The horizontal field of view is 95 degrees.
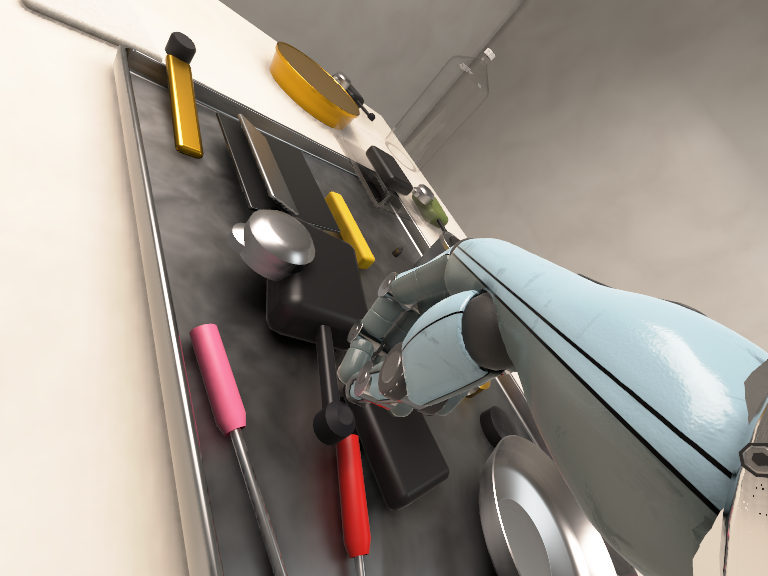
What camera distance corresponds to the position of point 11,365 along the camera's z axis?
221mm

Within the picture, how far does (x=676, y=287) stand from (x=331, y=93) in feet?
6.454

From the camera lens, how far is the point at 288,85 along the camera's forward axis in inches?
33.89

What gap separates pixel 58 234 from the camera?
29.0cm

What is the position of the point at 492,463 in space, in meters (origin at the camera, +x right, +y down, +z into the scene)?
(0.122, 0.197, 0.391)

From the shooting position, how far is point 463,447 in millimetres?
465

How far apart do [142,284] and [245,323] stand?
94mm

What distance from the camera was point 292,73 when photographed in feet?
2.769

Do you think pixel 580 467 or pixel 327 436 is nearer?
pixel 580 467

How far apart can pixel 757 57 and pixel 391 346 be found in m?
2.628

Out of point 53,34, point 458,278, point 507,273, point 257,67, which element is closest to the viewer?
point 507,273

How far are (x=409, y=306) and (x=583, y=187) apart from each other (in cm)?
238.4

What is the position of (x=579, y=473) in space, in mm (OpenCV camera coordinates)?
(34, 33, 62)

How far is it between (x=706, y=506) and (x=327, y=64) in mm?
2723

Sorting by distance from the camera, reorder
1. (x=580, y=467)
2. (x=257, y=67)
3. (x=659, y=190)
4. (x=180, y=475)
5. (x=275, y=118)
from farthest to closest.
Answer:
(x=659, y=190), (x=257, y=67), (x=275, y=118), (x=180, y=475), (x=580, y=467)

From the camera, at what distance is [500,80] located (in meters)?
2.566

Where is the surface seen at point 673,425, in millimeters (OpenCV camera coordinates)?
(41, 20, 50)

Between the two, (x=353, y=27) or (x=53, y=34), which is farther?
(x=353, y=27)

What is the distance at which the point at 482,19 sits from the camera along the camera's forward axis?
8.156 ft

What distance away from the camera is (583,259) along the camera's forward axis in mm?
2121

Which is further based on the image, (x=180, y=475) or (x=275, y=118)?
(x=275, y=118)

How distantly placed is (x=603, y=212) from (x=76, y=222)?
7.864 feet

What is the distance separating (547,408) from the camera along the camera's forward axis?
69mm
